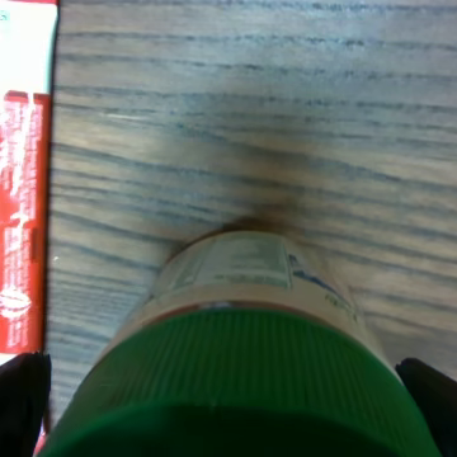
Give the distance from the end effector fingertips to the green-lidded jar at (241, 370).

about 3.7 cm

